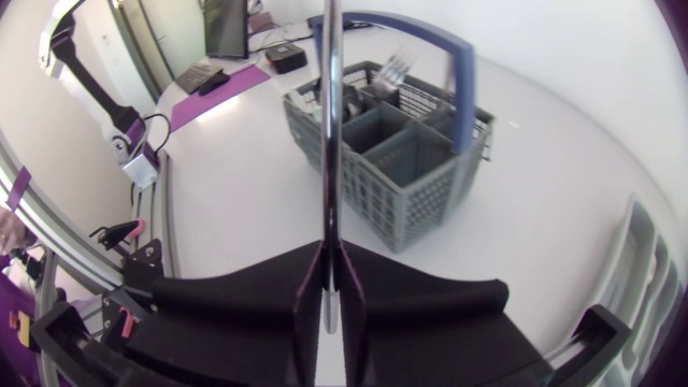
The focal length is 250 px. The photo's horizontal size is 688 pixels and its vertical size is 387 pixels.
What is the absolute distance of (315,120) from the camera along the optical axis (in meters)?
0.250

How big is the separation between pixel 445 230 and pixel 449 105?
14.5 centimetres

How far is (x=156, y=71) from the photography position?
3164 mm

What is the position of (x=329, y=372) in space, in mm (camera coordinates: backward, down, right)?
(-184, 186, -5)

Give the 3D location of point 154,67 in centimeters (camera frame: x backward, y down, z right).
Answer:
(-310.2, -201.6, -318.0)

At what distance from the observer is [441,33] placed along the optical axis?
0.137 metres

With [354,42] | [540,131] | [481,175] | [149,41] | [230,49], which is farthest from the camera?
[149,41]

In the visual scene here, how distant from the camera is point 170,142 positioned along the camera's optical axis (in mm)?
554

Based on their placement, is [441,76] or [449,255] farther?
[441,76]

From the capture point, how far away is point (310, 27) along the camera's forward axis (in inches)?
42.79

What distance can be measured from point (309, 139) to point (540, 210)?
328mm

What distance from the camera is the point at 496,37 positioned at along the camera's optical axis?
495 mm

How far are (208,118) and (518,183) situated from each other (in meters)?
0.702

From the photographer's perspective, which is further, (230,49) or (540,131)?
(230,49)

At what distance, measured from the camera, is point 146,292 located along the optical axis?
19.7 cm

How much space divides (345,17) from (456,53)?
0.126m

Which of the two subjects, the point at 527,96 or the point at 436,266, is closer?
the point at 436,266

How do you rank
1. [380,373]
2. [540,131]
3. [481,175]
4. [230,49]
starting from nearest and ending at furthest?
[380,373] < [481,175] < [540,131] < [230,49]

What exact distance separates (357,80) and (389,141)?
0.177 metres

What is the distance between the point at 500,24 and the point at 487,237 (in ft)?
2.019

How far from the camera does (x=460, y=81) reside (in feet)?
0.472

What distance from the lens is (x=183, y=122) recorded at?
24.27 inches

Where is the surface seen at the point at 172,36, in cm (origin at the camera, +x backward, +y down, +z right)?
(-293.8, -247.6, -275.6)
